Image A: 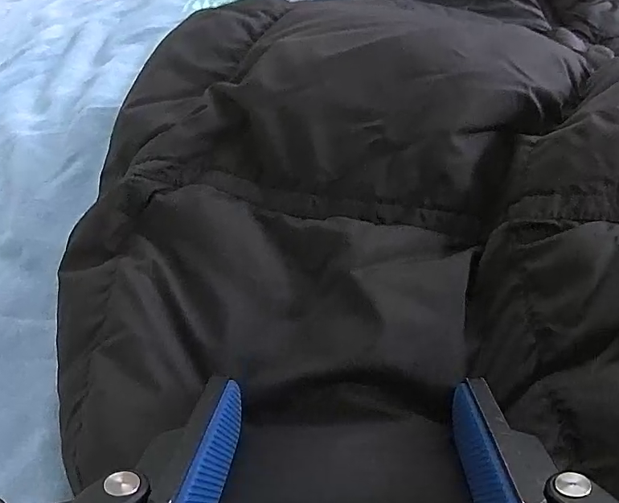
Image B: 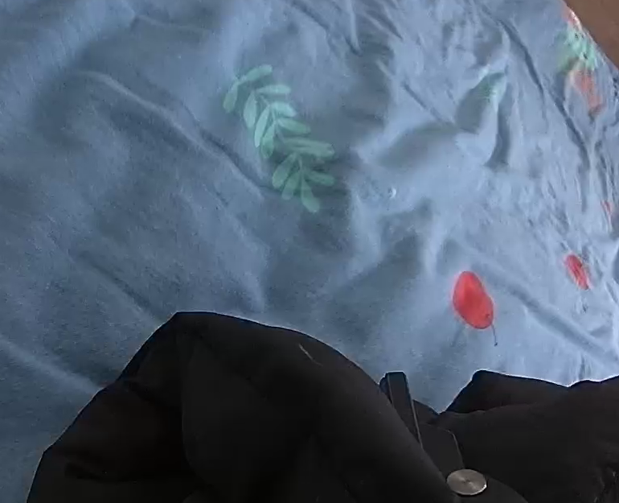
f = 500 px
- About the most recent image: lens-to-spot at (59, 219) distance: 0.17m
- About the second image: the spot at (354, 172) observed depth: 0.28m
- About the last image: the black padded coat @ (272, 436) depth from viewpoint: 0.08m
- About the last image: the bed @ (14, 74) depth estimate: 0.18m
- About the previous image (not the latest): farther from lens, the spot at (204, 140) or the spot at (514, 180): the spot at (204, 140)
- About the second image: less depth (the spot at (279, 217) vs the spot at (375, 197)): the spot at (279, 217)
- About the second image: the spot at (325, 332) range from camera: 0.22m
